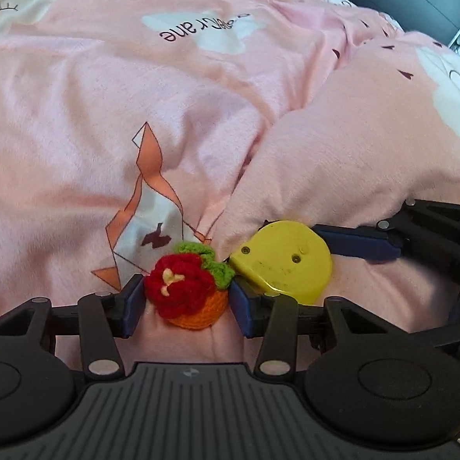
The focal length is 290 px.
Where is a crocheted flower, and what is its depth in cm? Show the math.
Position in the image: (179, 288)
Endpoints: (153, 304), (202, 268)
Size in the image = √((202 − 153)² + (304 − 268)²) = 61 px
True size ≈ 2.7 cm
Depth = focal length × true size ÷ size in the image = 290 × 2.7 ÷ 61 = 12.8 cm
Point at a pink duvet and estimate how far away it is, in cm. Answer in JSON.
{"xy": [29, 193], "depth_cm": 12.5}
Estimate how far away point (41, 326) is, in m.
0.07
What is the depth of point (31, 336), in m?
0.07
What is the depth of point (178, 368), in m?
0.06
